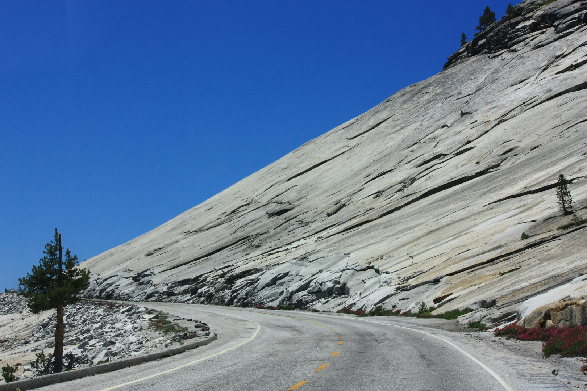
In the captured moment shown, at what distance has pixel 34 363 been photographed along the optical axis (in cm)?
1853

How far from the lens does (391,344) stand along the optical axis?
13.0 metres

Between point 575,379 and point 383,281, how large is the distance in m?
21.9

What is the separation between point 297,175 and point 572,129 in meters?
37.0

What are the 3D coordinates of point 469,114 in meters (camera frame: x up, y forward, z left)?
(9.92, 51.25, -21.50)

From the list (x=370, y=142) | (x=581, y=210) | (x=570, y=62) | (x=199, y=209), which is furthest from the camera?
(x=199, y=209)

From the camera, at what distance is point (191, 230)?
66.8 meters

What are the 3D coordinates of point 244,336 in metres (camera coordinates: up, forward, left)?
(-5.54, 16.38, 1.94)

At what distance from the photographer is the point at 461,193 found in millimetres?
36219

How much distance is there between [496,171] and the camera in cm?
3669

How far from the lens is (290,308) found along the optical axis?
34.9m

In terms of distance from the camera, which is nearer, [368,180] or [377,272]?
[377,272]

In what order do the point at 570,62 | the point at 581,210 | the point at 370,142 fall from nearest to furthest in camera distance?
the point at 581,210 < the point at 570,62 < the point at 370,142

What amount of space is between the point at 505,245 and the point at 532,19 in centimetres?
5481

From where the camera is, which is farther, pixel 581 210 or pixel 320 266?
pixel 320 266

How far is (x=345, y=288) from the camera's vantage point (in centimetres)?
3275

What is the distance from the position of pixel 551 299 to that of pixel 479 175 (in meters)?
26.0

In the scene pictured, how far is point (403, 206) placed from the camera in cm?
4050

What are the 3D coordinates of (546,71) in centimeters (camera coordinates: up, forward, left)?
(1435, 4853, -2931)

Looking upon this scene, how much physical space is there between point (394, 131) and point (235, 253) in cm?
2857

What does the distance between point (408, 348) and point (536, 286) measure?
878cm

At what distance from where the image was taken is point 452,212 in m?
34.0

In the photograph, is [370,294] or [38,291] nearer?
[38,291]
